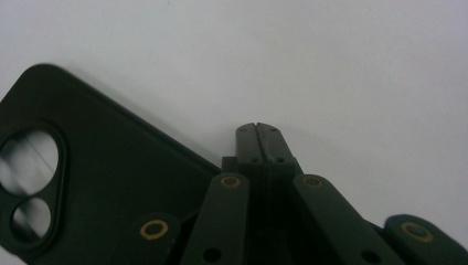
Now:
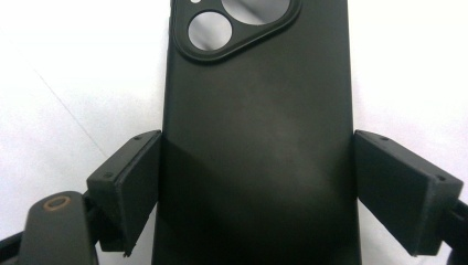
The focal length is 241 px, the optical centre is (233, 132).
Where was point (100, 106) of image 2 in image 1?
out of view
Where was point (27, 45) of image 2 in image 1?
out of view
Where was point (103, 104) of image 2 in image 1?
out of view
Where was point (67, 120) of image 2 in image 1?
out of view
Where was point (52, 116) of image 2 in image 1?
out of view
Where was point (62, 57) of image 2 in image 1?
out of view
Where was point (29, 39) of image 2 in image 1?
out of view
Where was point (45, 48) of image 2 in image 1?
out of view
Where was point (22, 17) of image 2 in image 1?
out of view
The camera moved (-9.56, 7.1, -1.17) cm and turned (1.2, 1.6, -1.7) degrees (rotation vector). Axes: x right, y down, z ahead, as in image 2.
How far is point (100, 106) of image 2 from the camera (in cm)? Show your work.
Same point in image 1: out of view, so can't triangulate
Depth by eye ~ 12.0 cm
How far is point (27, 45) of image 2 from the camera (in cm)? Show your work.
Same point in image 1: out of view, so can't triangulate
Depth by eye ~ 12.7 cm
